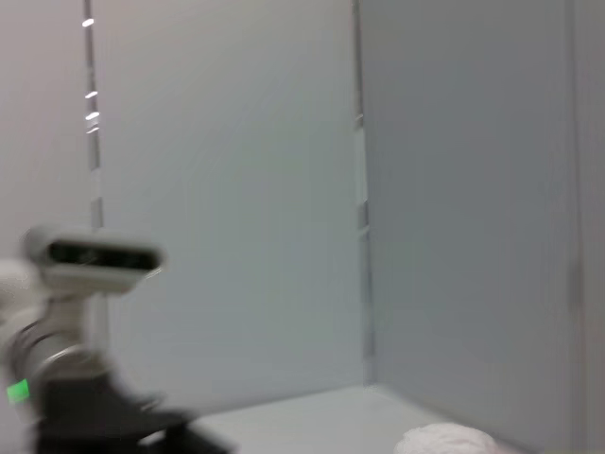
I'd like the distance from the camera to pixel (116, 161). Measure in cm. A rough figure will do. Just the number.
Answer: 81
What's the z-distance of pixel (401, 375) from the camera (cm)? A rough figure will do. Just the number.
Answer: 85
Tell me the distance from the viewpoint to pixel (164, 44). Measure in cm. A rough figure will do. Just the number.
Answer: 82
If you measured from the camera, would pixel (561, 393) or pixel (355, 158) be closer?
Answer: pixel (561, 393)
